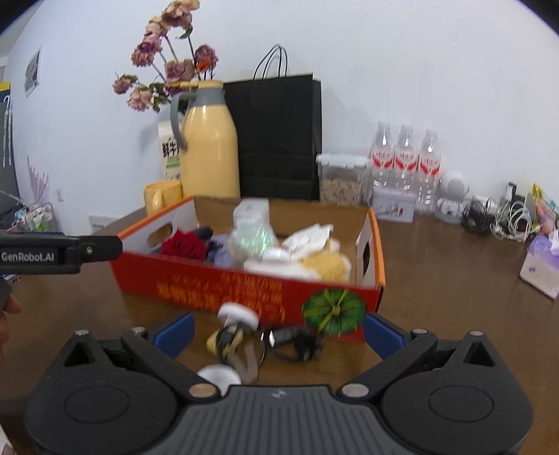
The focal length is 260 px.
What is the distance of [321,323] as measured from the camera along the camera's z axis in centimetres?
24.1

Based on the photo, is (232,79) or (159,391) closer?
(159,391)

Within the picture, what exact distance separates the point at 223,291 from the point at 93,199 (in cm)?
129.3

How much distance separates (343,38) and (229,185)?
0.52m

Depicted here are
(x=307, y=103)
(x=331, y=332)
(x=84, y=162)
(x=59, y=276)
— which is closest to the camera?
(x=331, y=332)

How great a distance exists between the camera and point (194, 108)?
493 millimetres

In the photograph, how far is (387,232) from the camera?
1.638 feet

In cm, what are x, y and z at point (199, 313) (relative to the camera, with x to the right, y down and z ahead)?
(-9.3, 7.1, 28.5)

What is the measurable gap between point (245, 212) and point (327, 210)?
14.6 centimetres

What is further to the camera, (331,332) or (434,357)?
(331,332)

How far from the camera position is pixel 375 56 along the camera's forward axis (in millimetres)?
511

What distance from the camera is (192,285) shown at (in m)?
0.26

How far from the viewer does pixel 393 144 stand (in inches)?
23.32

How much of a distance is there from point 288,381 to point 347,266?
13.7 cm

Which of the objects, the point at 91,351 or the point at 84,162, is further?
the point at 84,162

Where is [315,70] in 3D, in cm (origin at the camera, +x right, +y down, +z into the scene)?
(9.7, -49.7, 58.1)

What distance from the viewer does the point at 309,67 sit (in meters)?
0.58

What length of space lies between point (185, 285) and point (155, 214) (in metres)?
0.18

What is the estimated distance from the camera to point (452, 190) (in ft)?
1.79

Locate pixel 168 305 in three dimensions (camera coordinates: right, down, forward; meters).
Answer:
(-0.138, 0.065, 0.297)

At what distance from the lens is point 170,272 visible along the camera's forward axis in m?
0.26

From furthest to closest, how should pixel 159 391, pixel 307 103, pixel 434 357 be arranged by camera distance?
1. pixel 307 103
2. pixel 434 357
3. pixel 159 391

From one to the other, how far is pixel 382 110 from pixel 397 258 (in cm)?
42.9
